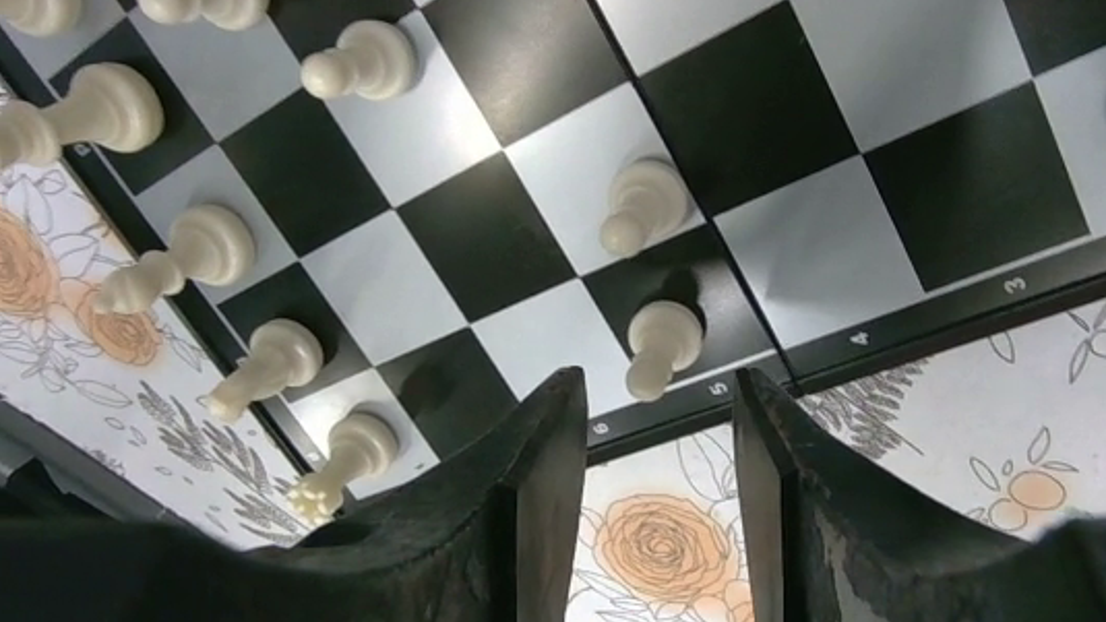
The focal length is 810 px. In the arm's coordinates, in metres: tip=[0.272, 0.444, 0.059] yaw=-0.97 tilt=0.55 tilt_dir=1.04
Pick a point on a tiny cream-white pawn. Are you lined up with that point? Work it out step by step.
Tiny cream-white pawn: pixel (373, 63)
Where the gripper would land: (668, 366)
Offset right in the image ≈ -0.059 m
Offset up in the image ≈ 0.057 m
Image right, in the arm's axes = (cos(yaw), sin(yaw)) = (cos(-0.97), sin(-0.97)) = (0.565, -0.825)
Image up, in the arm's axes = (-sin(yaw), cos(yaw)) = (0.825, 0.565)
Move = offset right × image right + offset up × image up = -0.059 × (0.565, -0.825) + 0.057 × (0.825, 0.565) = (0.014, 0.081) m
New position = tip + move = (0.272, 0.444) + (0.014, 0.081) = (0.286, 0.525) m
Length of the move = √(0.014² + 0.081²) = 0.082 m
Lined up (within 0.02 m)? 0.082 ≥ 0.02, so no
